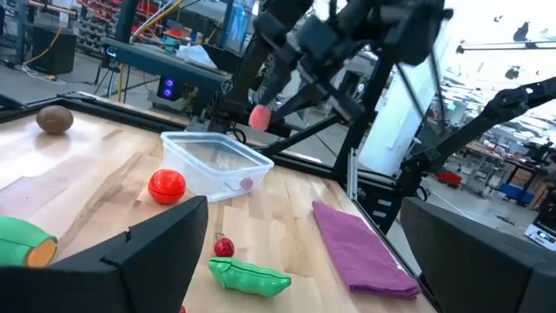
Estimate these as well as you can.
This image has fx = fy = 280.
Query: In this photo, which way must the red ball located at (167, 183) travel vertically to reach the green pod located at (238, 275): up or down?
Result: down
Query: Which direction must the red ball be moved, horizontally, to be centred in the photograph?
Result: right
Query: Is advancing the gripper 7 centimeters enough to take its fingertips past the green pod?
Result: no
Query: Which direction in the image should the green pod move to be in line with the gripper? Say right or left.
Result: right
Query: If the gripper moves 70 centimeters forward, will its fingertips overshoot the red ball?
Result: yes
